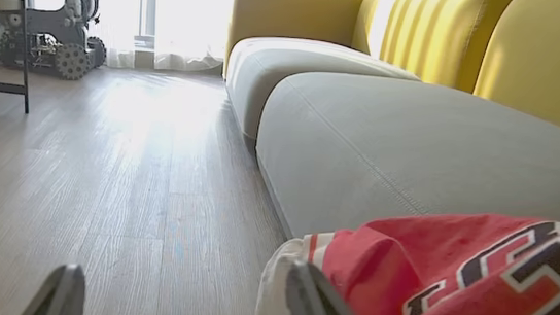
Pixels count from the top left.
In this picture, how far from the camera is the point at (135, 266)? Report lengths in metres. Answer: 1.06m
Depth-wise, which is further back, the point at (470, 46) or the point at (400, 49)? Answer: the point at (400, 49)
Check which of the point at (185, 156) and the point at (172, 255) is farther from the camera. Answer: the point at (185, 156)
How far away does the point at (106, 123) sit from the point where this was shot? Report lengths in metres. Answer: 2.19m
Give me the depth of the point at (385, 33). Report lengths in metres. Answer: 2.40m
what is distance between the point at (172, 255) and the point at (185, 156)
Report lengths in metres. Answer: 0.75m
